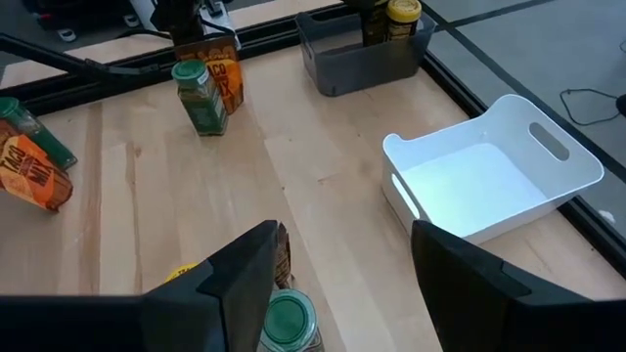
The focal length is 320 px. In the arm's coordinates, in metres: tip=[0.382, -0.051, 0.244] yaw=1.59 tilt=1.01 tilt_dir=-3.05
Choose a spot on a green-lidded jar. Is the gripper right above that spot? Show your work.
Green-lidded jar: at (289, 323)
Going straight down, the gripper lands at: (354, 349)
Offset right in the picture ≈ -0.046 m
Offset up in the picture ≈ 0.002 m
Picture right, in the arm's axes = (cos(yaw), sin(yaw)) = (cos(1.59), sin(1.59)) = (-0.019, 1.000)
Picture up, in the arm's axes = (-sin(yaw), cos(yaw)) = (-1.000, -0.019)
Move = offset right * picture right + offset up * picture up = -0.046 * (-0.019, 1.000) + 0.002 * (-1.000, -0.019) = (-0.001, -0.046) m
Goal = tip + move = (0.382, -0.051) + (-0.001, -0.046) = (0.381, -0.097) m
Length of the move = sqrt((-0.001)^2 + (-0.046)^2) = 0.046 m
Lined up (within 0.02 m)? 0.046 >= 0.02, so no
